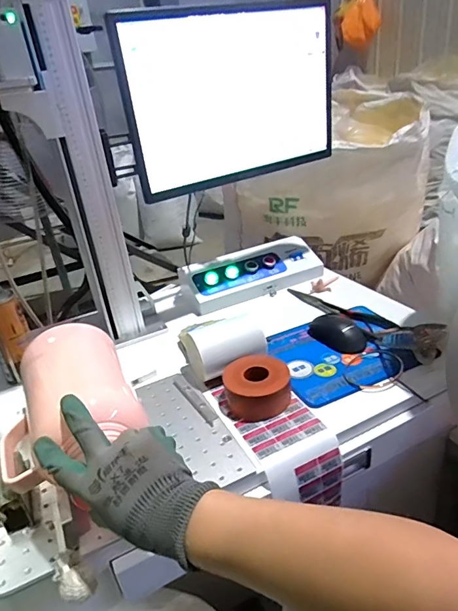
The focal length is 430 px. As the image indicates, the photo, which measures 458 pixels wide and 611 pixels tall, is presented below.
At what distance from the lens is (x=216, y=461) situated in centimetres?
53.9

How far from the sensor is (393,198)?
1.211 metres

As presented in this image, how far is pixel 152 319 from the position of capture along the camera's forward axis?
0.887 metres

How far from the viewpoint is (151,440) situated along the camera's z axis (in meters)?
0.396

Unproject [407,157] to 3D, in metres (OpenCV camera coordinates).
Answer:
(0.459, -0.379, 1.105)

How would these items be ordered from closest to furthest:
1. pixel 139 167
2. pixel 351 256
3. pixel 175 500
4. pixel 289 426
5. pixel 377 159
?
pixel 175 500
pixel 289 426
pixel 139 167
pixel 377 159
pixel 351 256

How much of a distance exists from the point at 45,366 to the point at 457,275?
1.967 feet

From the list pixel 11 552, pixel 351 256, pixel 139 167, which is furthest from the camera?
pixel 351 256

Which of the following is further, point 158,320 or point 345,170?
point 345,170

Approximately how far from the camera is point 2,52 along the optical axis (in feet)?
1.944

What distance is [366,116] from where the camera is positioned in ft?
4.926

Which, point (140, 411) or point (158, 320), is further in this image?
point (158, 320)

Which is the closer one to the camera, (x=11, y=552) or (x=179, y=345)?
(x=11, y=552)

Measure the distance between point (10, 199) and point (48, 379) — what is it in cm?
148.1

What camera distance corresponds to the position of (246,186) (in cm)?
119.5

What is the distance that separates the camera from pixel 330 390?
0.640 m

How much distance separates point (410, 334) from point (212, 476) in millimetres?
384

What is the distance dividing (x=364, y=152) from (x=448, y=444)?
0.731m

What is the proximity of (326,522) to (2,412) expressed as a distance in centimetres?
55.4

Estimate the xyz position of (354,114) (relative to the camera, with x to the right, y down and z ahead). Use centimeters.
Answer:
(45.0, -68.4, 153.6)

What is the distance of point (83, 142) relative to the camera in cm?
67.4

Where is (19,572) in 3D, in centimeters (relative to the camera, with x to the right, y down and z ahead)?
(-21.2, 27.0, 43.5)

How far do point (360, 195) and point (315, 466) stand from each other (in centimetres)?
87.5
